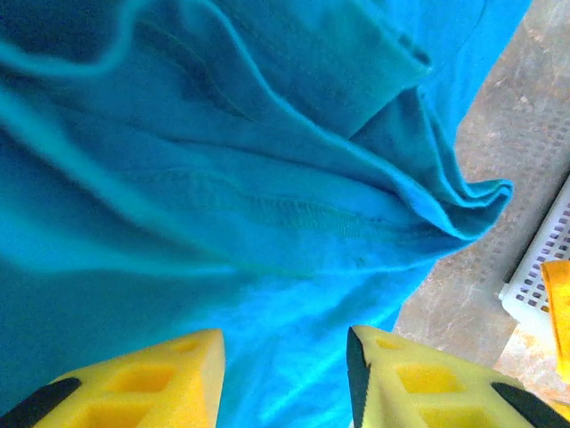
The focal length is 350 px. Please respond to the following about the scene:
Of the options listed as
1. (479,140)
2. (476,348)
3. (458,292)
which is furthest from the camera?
(476,348)

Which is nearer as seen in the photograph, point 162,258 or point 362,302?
point 162,258

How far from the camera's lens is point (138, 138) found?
91 millimetres

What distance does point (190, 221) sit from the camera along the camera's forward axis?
99 millimetres

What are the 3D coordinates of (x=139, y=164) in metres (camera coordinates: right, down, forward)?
(-0.037, -0.013, 0.091)

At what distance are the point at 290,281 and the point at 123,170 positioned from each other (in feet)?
0.229

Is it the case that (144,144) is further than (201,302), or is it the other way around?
(201,302)

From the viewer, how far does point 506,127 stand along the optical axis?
263 millimetres

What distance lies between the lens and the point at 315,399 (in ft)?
0.573

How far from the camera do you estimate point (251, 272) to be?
0.387 ft

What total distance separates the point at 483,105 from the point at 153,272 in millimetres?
228

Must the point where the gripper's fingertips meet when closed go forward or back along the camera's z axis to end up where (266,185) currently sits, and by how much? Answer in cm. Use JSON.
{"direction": "forward", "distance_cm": 2.0}

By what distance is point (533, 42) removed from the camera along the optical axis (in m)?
0.242

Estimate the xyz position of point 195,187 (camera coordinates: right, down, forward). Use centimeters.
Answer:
(-2.4, -0.8, 9.9)

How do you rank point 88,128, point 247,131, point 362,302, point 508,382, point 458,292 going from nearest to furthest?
1. point 508,382
2. point 88,128
3. point 247,131
4. point 362,302
5. point 458,292

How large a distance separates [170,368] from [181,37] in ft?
0.252

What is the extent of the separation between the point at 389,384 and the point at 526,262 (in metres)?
0.454

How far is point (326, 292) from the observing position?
0.148 metres

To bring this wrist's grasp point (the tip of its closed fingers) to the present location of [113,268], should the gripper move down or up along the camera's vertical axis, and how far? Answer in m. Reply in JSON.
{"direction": "up", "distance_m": 0.020}

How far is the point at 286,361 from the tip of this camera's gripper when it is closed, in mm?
64

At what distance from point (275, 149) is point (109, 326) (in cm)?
7.2

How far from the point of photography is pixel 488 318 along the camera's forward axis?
44.9 centimetres

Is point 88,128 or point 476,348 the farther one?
point 476,348

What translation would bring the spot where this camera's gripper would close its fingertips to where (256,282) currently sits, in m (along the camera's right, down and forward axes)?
(-0.010, -0.011, 0.027)

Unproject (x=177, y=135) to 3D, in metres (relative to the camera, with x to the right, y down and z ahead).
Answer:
(-0.029, -0.022, 0.097)

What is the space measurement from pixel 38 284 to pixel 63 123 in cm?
4.0

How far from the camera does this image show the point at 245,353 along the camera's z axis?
0.435ft
